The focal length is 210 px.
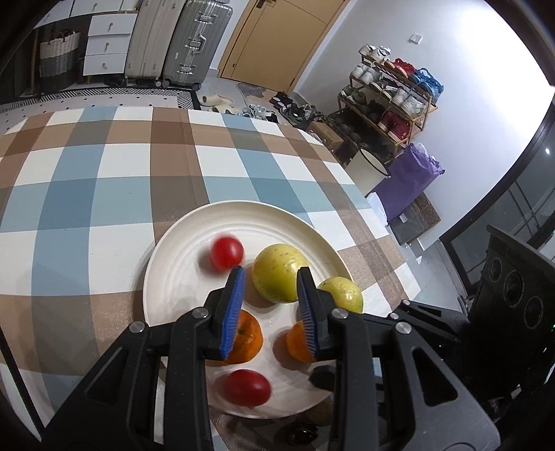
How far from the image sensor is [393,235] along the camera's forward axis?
1571 millimetres

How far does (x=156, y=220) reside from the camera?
21.4 cm

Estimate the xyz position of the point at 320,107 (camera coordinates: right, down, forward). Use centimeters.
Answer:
(57.8, -129.4, 224.6)

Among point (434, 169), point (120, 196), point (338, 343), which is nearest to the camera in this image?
point (338, 343)

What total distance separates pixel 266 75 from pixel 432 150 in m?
1.97

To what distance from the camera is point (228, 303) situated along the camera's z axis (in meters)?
0.08

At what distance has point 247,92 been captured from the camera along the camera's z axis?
205.6 centimetres

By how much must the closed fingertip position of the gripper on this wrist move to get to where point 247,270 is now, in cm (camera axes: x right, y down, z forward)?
(-2.6, 2.3, 9.3)

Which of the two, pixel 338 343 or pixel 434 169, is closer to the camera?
pixel 338 343

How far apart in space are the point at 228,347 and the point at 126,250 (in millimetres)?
172

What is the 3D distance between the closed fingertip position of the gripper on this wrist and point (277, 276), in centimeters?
5.6

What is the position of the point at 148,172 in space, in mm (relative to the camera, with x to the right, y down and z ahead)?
(-163, -59, 246)

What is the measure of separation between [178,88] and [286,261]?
6.343ft

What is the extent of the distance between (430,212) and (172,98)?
2.28 metres

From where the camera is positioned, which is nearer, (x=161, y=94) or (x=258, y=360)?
(x=258, y=360)

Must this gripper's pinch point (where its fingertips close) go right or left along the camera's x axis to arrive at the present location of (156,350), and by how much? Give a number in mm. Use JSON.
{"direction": "left", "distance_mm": 41}

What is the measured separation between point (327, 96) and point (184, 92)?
1573 millimetres

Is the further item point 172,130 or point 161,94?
point 161,94

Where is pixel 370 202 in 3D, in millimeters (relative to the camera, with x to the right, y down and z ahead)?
(706, -102, 1410)

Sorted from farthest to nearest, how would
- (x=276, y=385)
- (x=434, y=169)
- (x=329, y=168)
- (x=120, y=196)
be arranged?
(x=434, y=169)
(x=329, y=168)
(x=120, y=196)
(x=276, y=385)

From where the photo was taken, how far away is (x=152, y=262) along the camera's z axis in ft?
0.50

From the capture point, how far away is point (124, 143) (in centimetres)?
25.1

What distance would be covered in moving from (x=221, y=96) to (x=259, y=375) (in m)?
2.02

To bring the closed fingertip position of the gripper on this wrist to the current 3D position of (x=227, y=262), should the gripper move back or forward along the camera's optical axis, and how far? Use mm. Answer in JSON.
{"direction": "forward", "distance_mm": 63}

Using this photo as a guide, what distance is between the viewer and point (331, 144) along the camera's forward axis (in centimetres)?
156.7

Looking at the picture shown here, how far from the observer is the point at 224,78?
79.53 inches

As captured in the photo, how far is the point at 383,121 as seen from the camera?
4.613 ft
